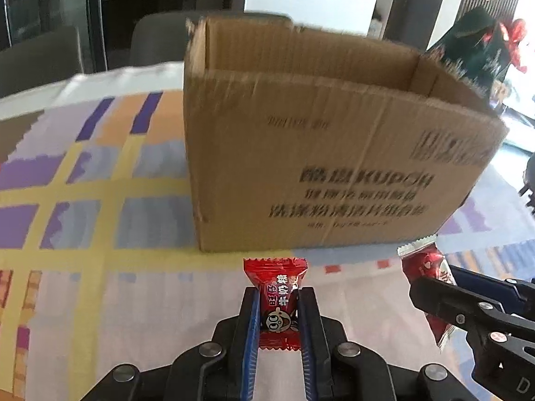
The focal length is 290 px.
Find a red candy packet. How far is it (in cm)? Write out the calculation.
Pixel: (277, 277)
Edges: (275, 258), (275, 349)
Size in the image = 349 - 258 = 91 px
Physical size ≈ 4.2 cm
Distance = focal length · physical size / size in the image = 290 · 4.2 / 91 = 13.4 cm
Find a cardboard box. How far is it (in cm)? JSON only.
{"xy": [319, 139], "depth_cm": 15.1}
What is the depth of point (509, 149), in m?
2.276
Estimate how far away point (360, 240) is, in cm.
24.8
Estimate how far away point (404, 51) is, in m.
0.242
